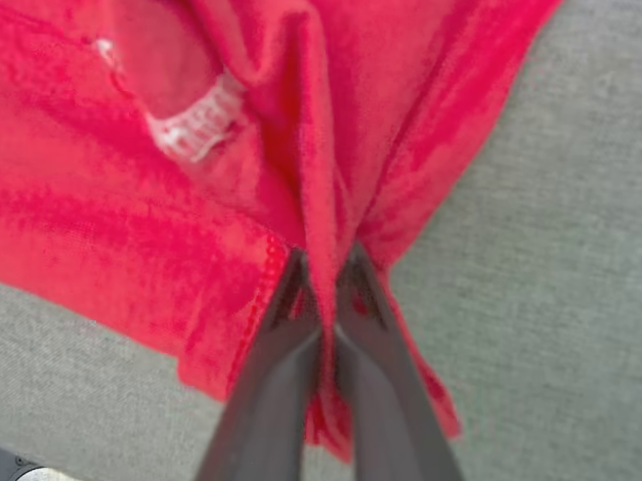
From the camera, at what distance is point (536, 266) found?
11.8cm

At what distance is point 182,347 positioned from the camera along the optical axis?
0.470ft

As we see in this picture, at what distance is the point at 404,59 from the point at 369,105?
0.01 metres

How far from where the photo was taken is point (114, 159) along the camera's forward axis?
13.6 cm

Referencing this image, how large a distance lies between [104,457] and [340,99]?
13.2cm

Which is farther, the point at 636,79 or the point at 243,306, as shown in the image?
the point at 243,306

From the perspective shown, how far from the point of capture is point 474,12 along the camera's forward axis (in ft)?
0.37

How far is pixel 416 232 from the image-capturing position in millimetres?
120

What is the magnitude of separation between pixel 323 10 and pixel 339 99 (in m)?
0.02

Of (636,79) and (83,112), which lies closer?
(636,79)

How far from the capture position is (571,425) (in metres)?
0.12

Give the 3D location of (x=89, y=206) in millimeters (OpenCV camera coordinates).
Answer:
(-66, -10, 143)

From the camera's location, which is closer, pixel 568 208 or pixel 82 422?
pixel 568 208

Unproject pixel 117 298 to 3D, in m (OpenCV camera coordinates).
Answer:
(-0.059, 0.017, 0.145)

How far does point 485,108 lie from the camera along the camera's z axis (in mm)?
114

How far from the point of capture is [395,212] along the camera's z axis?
12.0 centimetres

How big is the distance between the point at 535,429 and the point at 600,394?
0.058 ft

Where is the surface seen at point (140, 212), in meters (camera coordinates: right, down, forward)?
(-0.050, -0.008, 0.140)

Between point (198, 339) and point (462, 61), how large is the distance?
0.10 metres

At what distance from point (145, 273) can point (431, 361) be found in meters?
0.08

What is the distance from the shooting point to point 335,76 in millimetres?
116
